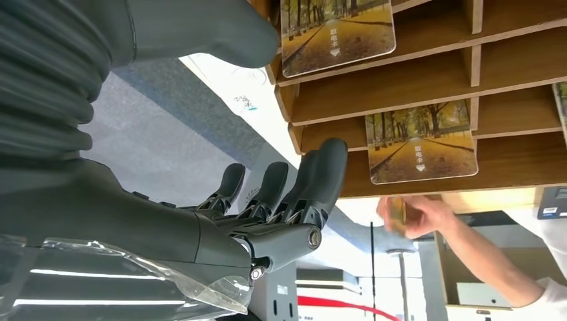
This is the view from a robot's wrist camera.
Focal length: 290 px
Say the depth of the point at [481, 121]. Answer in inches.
It's roughly 6.1 in from the lens.
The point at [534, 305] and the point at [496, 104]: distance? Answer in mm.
Straight line: 630 mm.
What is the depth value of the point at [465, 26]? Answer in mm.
The point at [465, 26] sits about 132 mm away.
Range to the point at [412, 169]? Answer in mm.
Roughly 159 mm.
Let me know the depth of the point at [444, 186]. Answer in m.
Its depth is about 0.171 m.
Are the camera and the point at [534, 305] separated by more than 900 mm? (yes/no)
no
